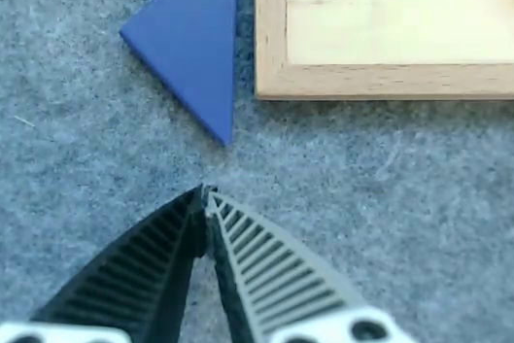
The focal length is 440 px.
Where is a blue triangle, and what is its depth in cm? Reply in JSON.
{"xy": [184, 34], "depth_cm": 12.7}
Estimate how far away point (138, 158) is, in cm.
13.4
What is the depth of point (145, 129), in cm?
13.5
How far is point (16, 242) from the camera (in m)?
0.13
